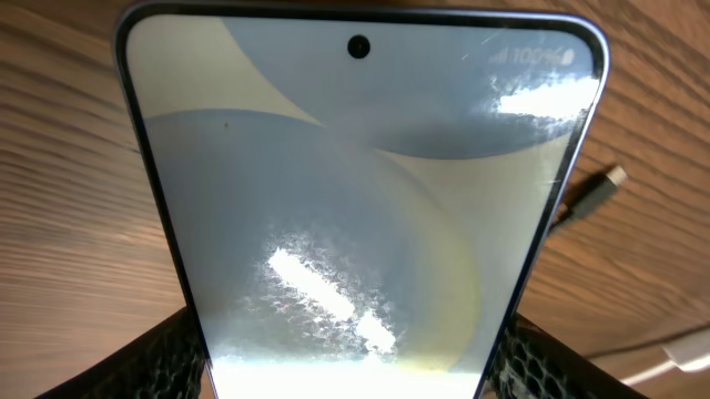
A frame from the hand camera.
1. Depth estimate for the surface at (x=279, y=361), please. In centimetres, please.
8.8 cm.
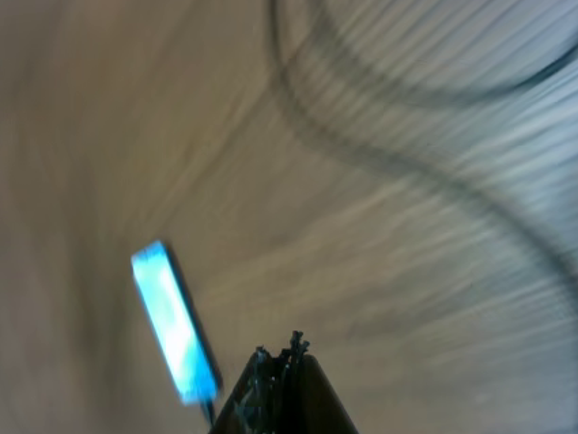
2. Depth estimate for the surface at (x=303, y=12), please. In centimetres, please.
30.0 cm.
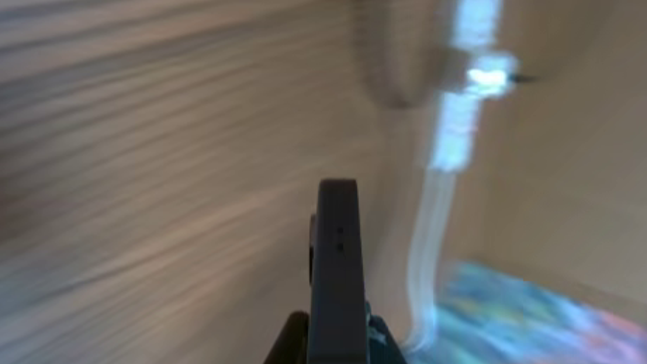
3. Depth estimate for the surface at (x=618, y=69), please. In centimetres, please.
75.9 cm.
